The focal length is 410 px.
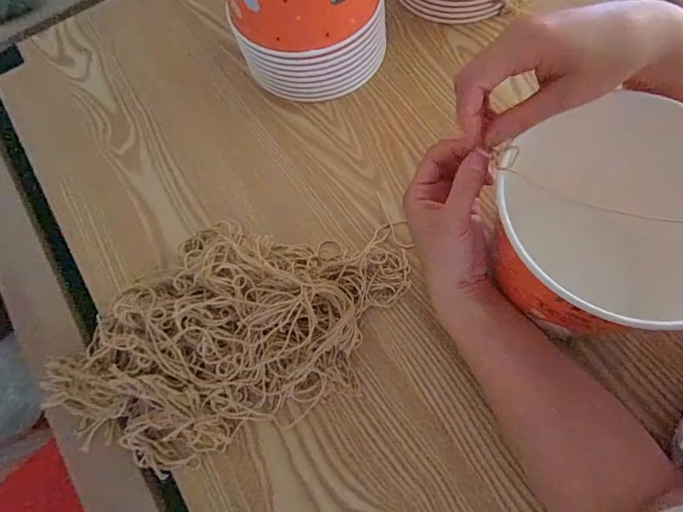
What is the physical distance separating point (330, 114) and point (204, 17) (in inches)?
9.13

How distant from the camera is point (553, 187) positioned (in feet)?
1.213

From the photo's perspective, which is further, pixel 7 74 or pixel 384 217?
pixel 7 74

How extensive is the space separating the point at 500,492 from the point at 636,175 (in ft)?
0.952

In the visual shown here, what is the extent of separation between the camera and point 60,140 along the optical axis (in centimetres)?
49.9

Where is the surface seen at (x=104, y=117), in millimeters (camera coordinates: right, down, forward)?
(-265, -157, 498)

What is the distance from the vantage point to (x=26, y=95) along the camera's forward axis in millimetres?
531

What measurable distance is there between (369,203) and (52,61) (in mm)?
448

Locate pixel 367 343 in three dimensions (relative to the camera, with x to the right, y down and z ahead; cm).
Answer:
(2.4, 7.6, 35.6)

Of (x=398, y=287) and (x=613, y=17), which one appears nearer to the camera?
(x=613, y=17)

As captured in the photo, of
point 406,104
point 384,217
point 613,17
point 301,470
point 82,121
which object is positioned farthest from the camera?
point 82,121

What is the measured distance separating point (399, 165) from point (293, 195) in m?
0.112

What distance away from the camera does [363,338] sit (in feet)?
1.174

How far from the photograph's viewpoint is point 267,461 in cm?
33.3

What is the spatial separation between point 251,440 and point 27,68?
1.740 feet

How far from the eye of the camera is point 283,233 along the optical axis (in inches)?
15.92

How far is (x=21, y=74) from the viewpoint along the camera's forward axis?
0.543 metres

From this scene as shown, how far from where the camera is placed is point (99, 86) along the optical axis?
0.515 m

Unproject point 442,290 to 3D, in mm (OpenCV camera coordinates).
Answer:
(78, 26, 308)

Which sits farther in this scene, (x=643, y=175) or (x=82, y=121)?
(x=82, y=121)

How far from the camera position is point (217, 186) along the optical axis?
0.441 meters

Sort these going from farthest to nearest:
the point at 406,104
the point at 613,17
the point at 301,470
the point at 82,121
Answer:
the point at 82,121
the point at 406,104
the point at 301,470
the point at 613,17

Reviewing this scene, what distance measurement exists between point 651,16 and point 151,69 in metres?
0.508
